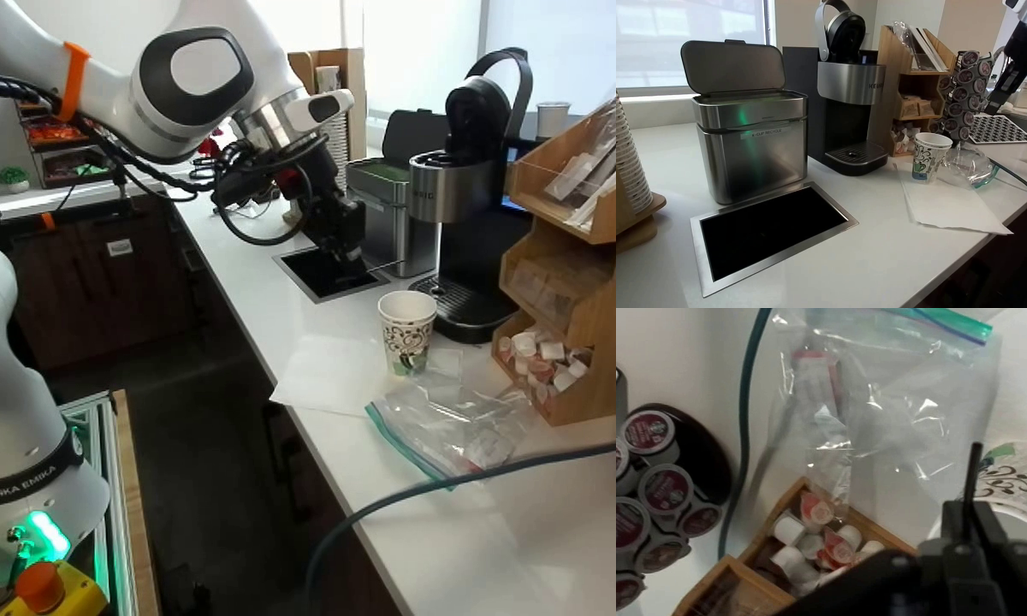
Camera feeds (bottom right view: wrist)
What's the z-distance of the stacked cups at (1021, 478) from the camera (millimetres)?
I'd say 291 mm.
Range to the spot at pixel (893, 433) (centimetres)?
Maybe 40.6 cm.
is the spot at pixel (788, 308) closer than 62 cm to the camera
yes
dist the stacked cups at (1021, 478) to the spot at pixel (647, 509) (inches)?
12.7 in
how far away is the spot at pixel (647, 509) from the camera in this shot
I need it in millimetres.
430 mm or so.
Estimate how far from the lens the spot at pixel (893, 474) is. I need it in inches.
Approximately 17.0 in.
